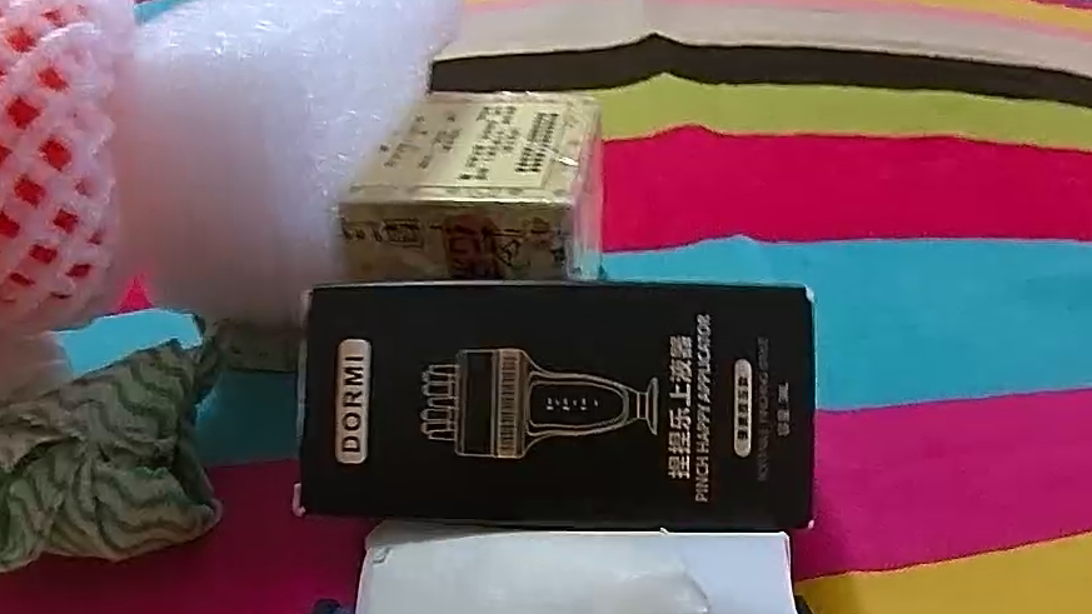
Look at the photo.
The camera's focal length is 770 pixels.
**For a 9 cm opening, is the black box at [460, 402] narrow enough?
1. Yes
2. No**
1

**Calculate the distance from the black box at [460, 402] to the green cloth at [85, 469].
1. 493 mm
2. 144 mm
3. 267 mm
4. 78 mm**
4

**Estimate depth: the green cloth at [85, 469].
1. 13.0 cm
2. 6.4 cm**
1

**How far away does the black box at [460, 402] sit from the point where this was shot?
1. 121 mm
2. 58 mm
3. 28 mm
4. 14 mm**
1

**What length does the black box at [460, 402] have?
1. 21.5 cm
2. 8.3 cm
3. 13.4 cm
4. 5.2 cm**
2

